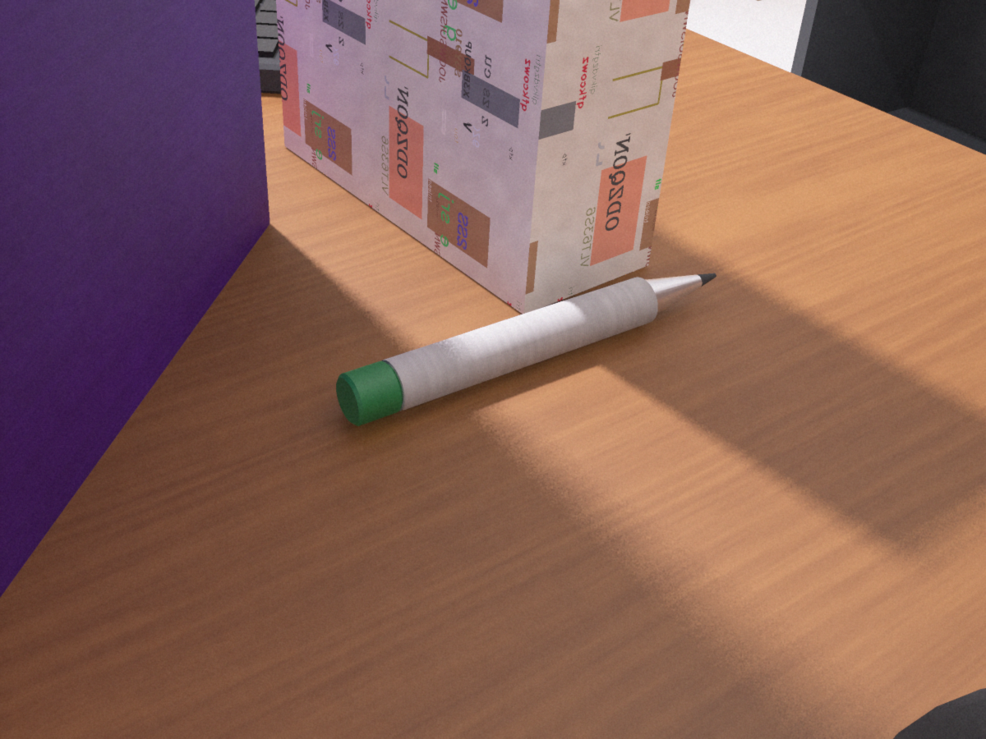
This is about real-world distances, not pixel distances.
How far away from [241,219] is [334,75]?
0.236 feet

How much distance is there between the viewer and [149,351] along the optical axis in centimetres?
32.0

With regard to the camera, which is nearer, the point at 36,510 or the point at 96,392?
the point at 36,510

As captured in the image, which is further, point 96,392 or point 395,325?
point 395,325

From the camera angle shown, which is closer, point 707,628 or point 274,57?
point 707,628

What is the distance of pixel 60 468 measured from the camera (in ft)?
0.909

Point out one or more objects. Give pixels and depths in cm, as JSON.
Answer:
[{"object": "marker", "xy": [505, 346], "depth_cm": 32.9}]

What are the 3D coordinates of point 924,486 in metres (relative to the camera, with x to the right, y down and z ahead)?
(0.120, 0.033, 0.308)

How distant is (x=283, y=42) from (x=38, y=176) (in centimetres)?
20.6

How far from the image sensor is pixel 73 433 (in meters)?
0.281

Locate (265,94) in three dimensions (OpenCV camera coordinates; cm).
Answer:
(-10.4, -12.6, 50.7)

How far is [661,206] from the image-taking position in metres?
0.438

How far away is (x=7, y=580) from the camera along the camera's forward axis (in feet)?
0.851

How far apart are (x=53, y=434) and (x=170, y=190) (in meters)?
0.083

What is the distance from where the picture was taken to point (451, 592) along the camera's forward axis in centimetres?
26.6

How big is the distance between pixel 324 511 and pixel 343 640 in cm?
4.3

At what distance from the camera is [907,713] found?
0.803 ft

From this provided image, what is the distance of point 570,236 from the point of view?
1.188 ft
